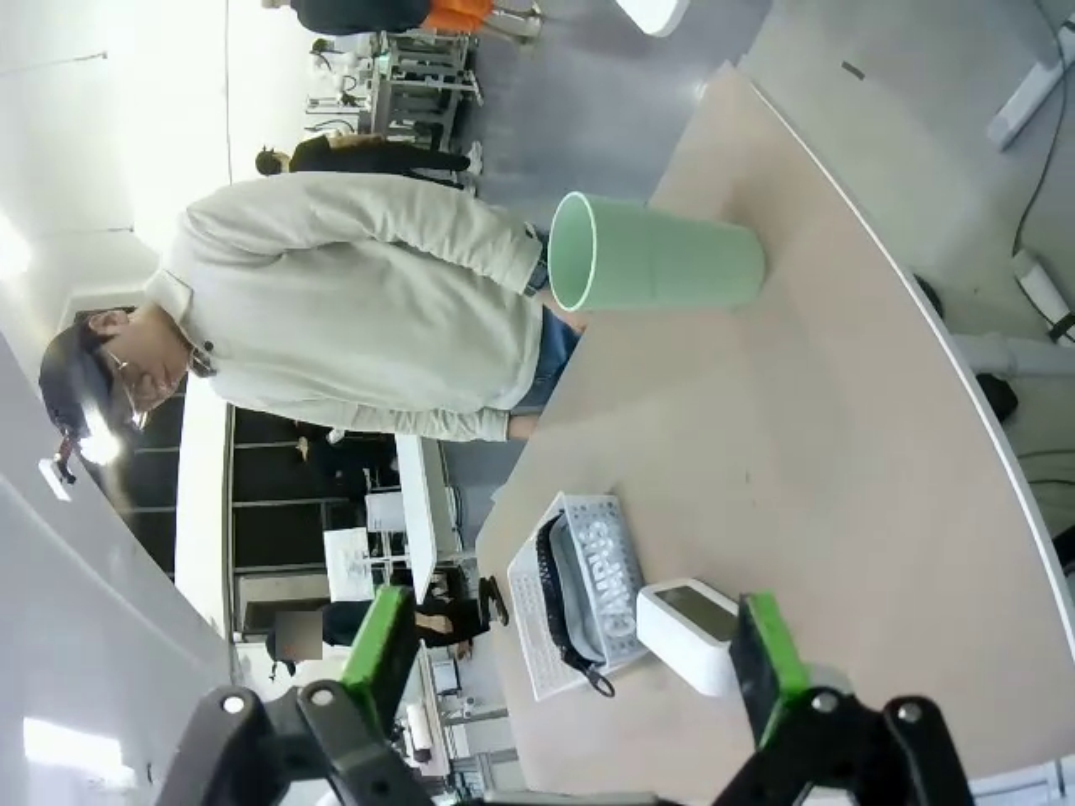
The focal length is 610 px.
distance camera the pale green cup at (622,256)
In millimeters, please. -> Roughly 403 mm from the viewpoint.
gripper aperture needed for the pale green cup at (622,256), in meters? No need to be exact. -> 0.07 m wide.
